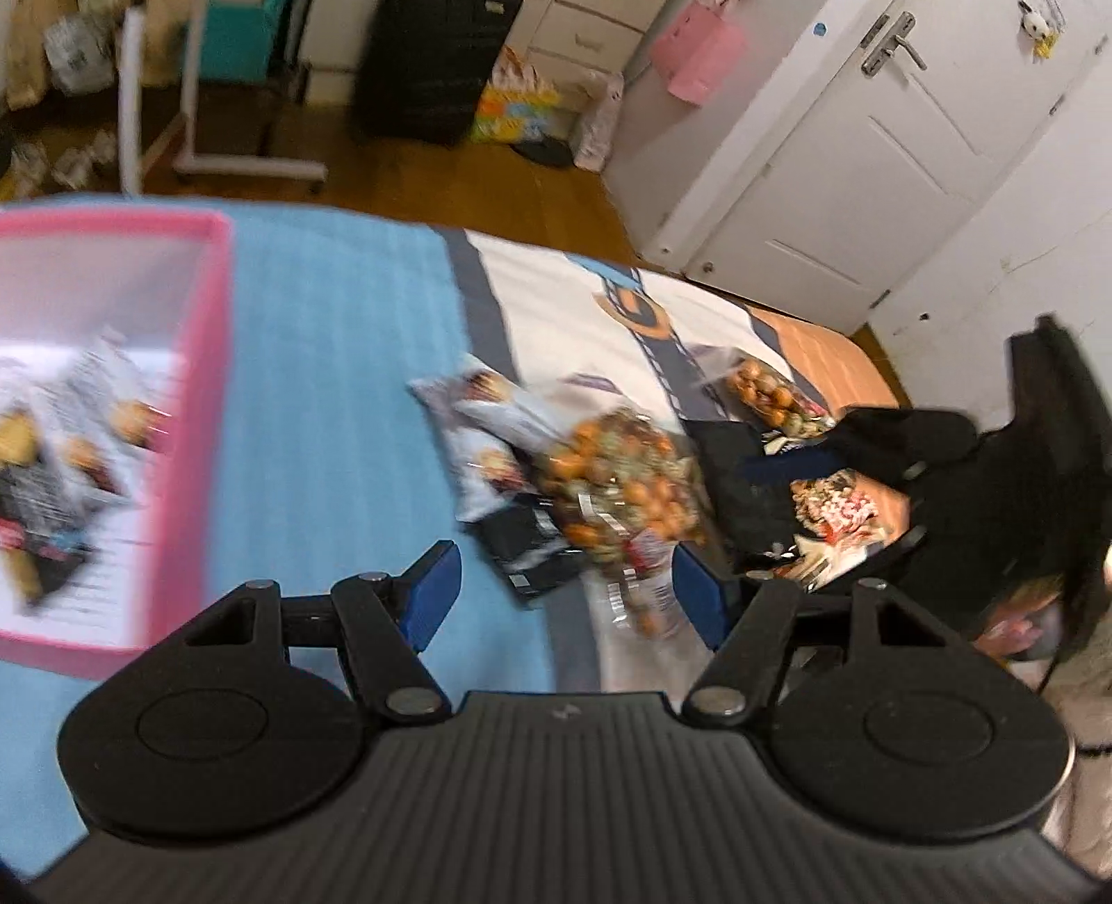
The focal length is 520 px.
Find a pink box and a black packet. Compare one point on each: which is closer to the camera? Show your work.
Pink box: at (148, 274), depth: about 20.4 cm
Black packet: at (522, 541), depth: about 28.5 cm
Depths: 20.4 < 28.5
Closer: pink box
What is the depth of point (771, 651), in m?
0.07
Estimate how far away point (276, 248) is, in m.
0.34
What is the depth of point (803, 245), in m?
1.36
